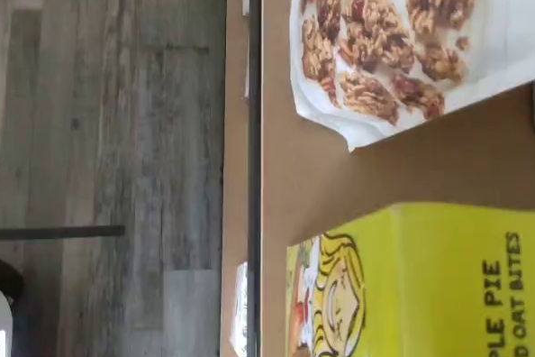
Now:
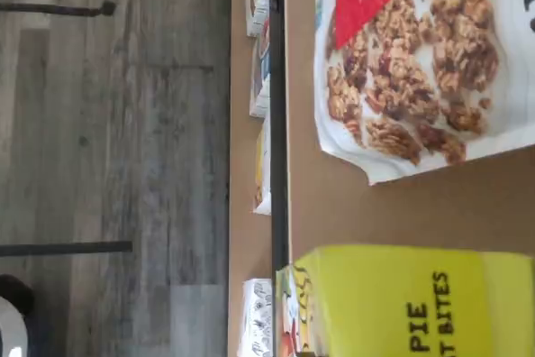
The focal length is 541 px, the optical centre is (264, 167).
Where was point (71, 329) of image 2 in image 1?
[62, 313]
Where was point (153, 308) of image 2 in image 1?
[146, 293]
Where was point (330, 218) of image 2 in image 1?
[306, 187]
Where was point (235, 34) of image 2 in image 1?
[230, 14]
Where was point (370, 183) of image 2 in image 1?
[350, 149]
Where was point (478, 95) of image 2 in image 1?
[455, 34]
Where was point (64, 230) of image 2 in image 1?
[55, 213]
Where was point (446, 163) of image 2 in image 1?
[424, 119]
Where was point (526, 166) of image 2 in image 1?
[518, 133]
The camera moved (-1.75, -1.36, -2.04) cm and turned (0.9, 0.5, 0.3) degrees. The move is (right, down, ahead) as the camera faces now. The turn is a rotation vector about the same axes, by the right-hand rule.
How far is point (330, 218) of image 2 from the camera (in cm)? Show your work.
Same point in image 1: (306, 187)
Lens distortion: small
With the camera's turn undone = (306, 187) rotated by (-0.9, -0.5, -0.3) degrees = (301, 195)
Shift in x = 301 - 330 = -29 px
Pixels from centre = 301 - 264 = 37 px
Depth = (focal length * move right - pixels from centre * move ahead) / shift = (541 * (-1.75) - 37 * (-2.04)) / (-29) = (-946.75 - (-75.48)) / (-29) = -871.27 / (-29) = 30.0 cm
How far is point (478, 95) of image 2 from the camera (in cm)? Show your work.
Same point in image 1: (455, 34)
Lens distortion: small
With the camera's turn undone = (455, 34) rotated by (-0.9, -0.5, -0.3) degrees = (448, 42)
Shift in y = 42 - 95 = -53 px
Pixels from centre = 42 - 167 = -125 px
Depth = (focal length * move down - pixels from centre * move ahead) / shift = (541 * (-1.36) - (-125) * (-2.04)) / (-53) = (-735.76 - 255) / (-53) = -990.76 / (-53) = 18.7 cm
